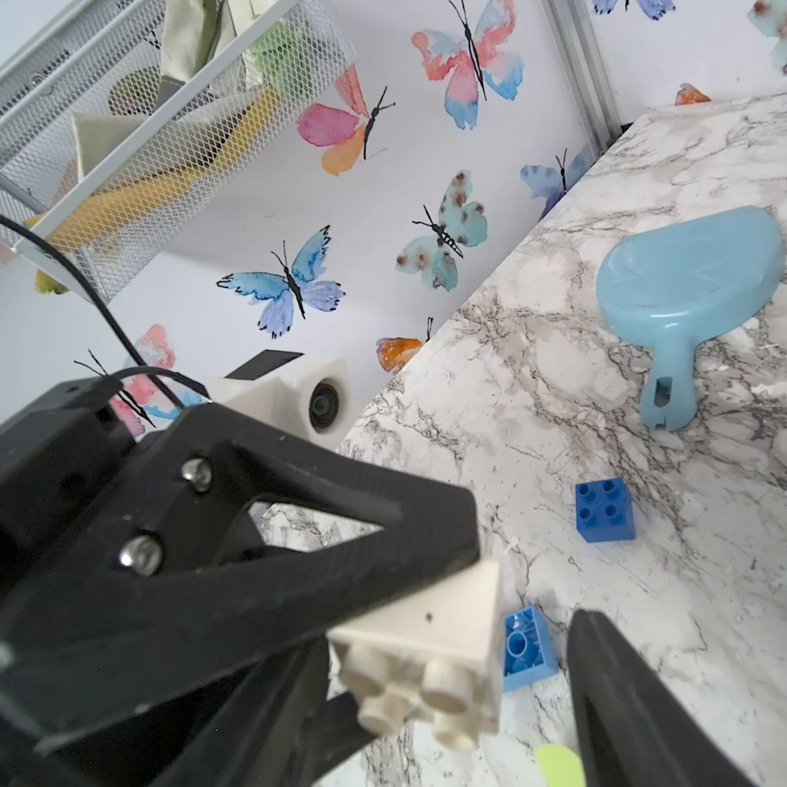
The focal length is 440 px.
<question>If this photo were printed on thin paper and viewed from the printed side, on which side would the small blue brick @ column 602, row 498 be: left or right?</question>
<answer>right</answer>
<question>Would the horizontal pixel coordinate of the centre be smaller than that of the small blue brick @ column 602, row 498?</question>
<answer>yes</answer>
